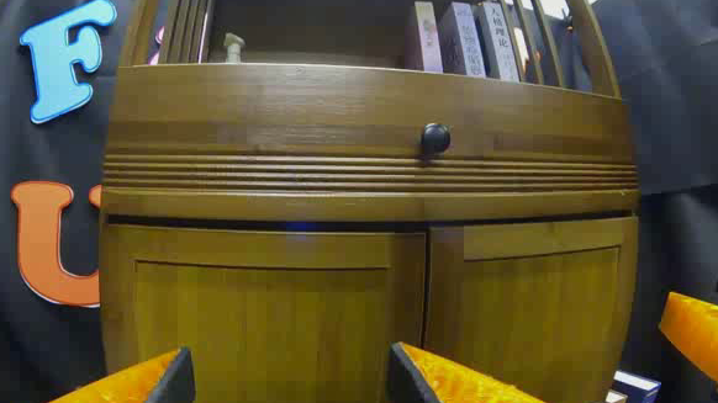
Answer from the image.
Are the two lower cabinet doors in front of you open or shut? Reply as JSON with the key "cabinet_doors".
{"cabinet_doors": "shut"}

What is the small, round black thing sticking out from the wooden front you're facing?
It is a knob for pulling the drawer open.

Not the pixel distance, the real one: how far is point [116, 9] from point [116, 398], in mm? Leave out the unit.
935

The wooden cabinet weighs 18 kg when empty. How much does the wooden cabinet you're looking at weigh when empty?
18 kg

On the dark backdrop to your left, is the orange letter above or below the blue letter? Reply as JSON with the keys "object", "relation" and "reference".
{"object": "orange letter", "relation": "below", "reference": "blue letter"}

